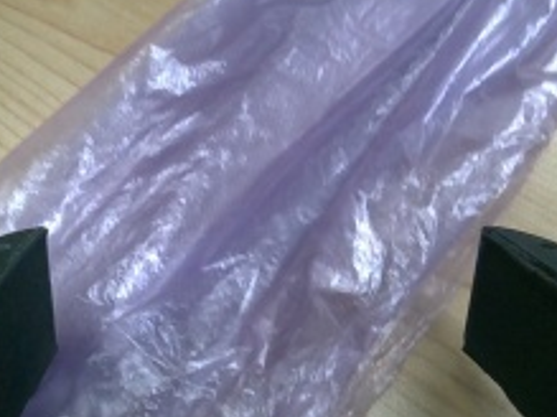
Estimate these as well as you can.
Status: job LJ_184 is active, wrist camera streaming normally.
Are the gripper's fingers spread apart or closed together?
The gripper's fingers are spread apart.
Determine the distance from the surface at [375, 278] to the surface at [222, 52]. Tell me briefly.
About 7.4 cm apart.
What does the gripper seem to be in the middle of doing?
It seems to be reaching down to handle a thin plastic bag lying on a surface.
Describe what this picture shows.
A crinkled, see-through purple plastic bag lies across a light wood-grain surface, with two dark gripper fingers at the left and right edges.
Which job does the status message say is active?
The active job is LJ_184.
